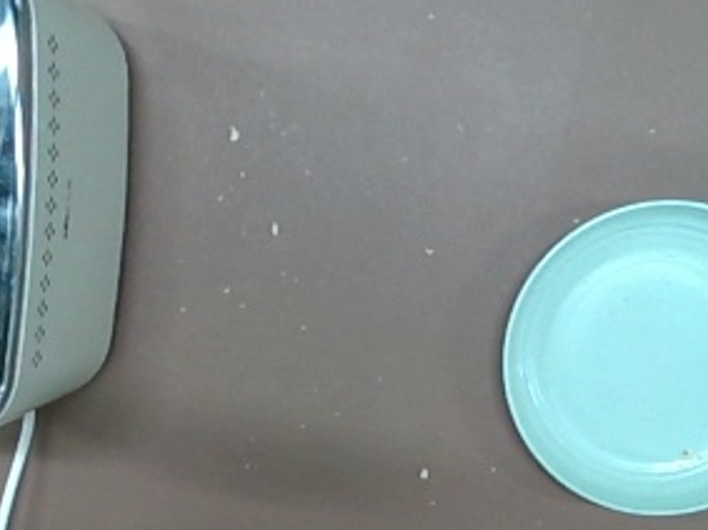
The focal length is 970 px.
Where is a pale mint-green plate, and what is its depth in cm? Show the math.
Pixel: (666, 333)
Edge pixels: (665, 201), (665, 513)
Apparent size = 513 - 201 = 312 px
True size ~ 19.8 cm
Distance from the camera = focal length * true size / apparent size = 970 * 19.8 / 312 = 61.6 cm
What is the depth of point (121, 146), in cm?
59.9
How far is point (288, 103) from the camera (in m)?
0.615
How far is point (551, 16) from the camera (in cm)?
59.7
